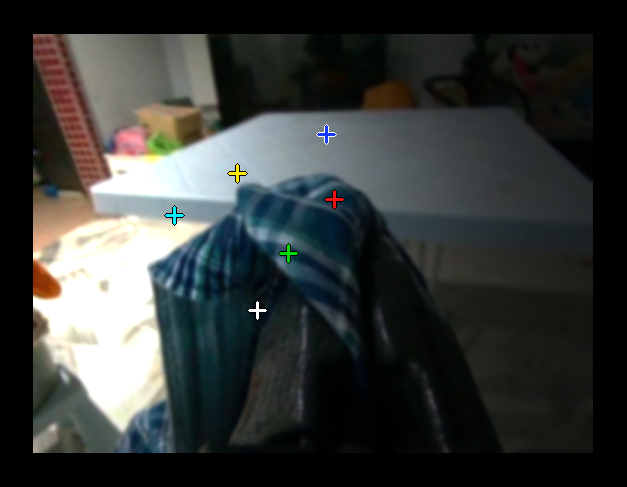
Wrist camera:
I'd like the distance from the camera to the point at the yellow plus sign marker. 651 millimetres
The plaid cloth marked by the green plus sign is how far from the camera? 73 millimetres
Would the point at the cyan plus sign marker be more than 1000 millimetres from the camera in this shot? no
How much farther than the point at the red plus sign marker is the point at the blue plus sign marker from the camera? 806 millimetres
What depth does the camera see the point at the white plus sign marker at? 91 millimetres
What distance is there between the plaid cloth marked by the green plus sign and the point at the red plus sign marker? 18 millimetres
